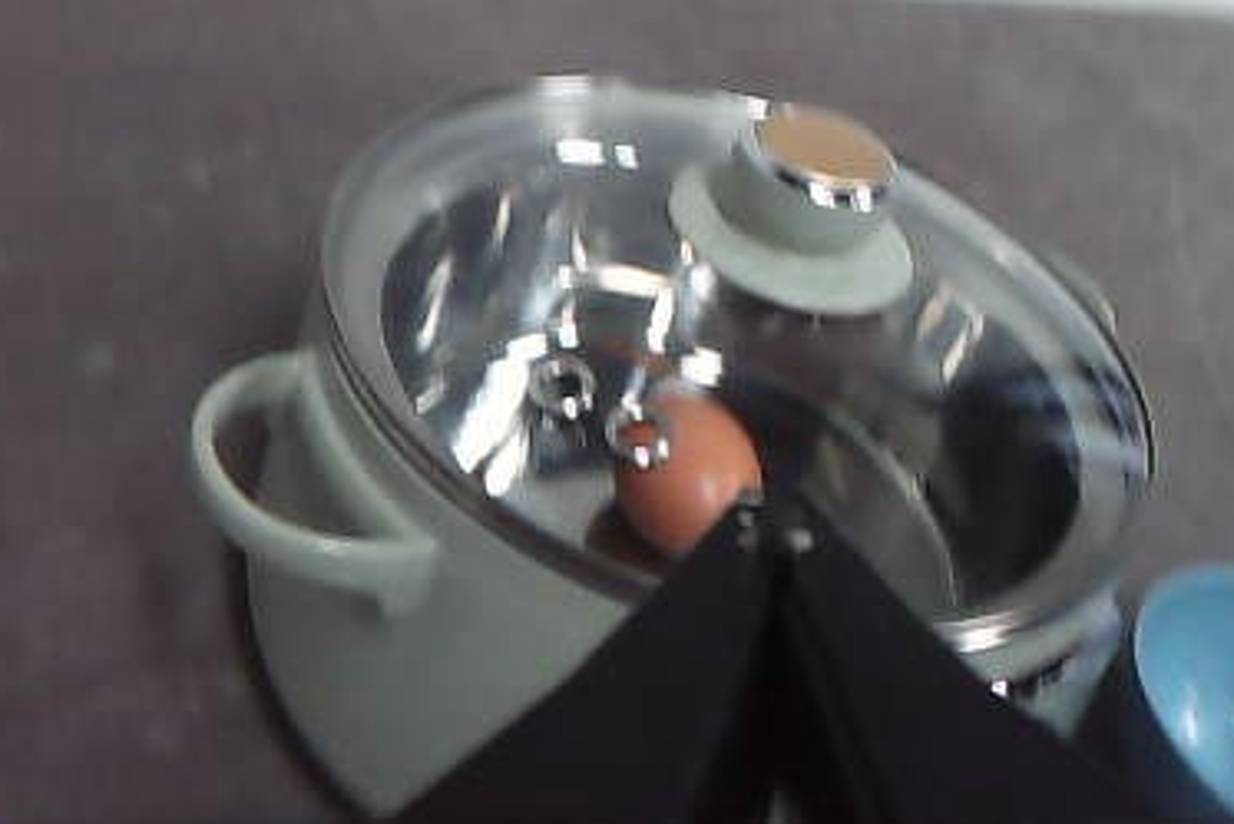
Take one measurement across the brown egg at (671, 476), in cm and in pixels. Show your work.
True span: about 4.5 cm
Endpoints: (626, 518), (737, 418)
Apparent span = sqrt((737 - 626)^2 + (518 - 418)^2) = 149 px
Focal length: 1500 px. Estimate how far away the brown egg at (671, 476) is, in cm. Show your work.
Distance = focal length * true span / apparent span = 1500 * 4.5 / 149 = 45.3 cm
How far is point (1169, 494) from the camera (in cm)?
64.8
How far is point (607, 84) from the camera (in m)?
0.489
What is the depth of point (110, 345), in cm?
52.8
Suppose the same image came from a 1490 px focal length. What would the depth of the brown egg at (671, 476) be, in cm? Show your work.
Distance = focal length * true span / apparent span = 1490 * 4.5 / 149 = 45.0 cm
